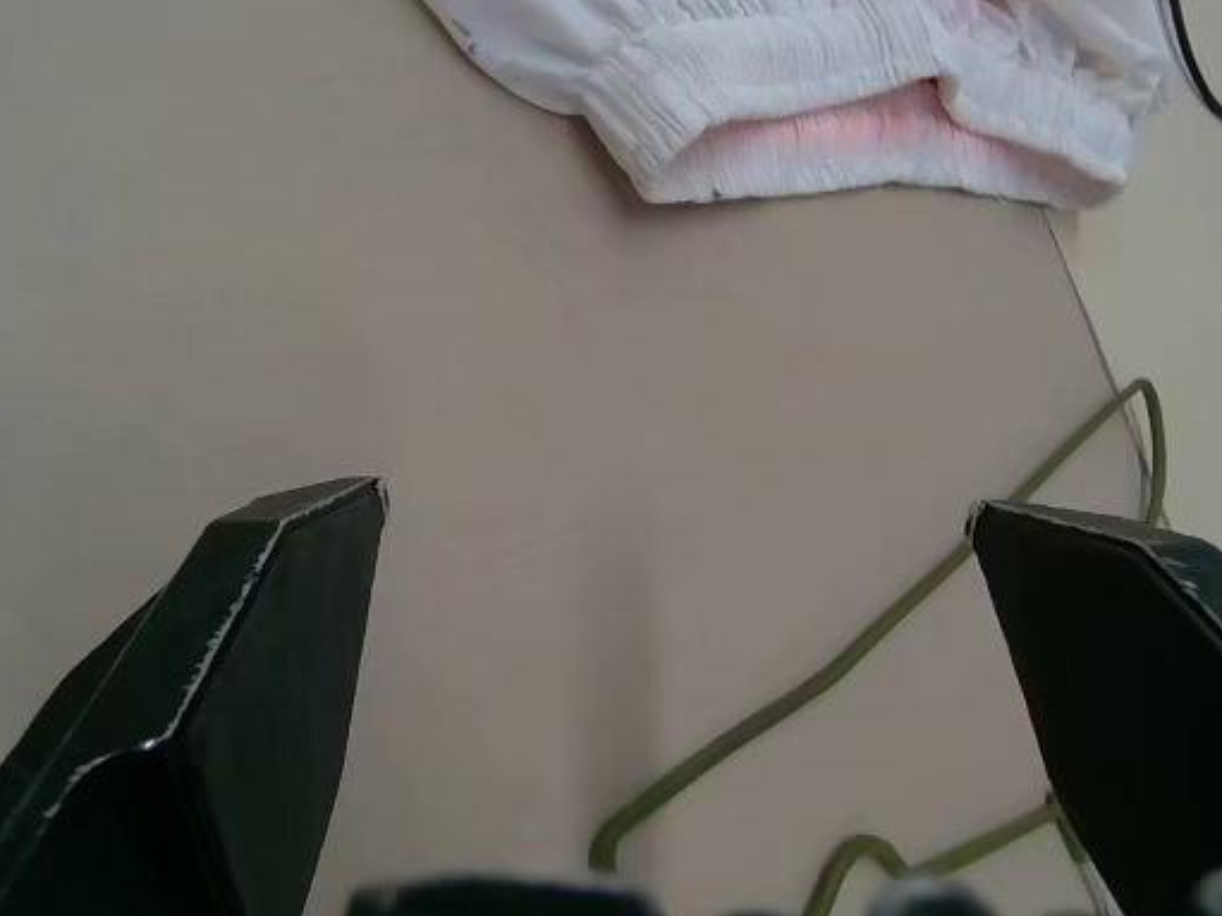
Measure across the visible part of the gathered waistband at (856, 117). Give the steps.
Physical size ~ 4.7 cm
Edge pixels: (856, 184), (858, 2)
Size in pixels = sqrt((858 - 856)**2 + (184 - 2)**2) = 182 px
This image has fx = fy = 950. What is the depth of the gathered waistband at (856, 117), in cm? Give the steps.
Distance = focal length * physical size / size in pixels = 950 * 4.7 / 182 = 24.5 cm
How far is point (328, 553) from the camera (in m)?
0.083
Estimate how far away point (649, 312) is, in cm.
21.5
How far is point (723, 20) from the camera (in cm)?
21.8
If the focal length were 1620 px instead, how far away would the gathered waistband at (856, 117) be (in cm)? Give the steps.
Distance = focal length * physical size / size in pixels = 1620 * 4.7 / 182 = 41.8 cm
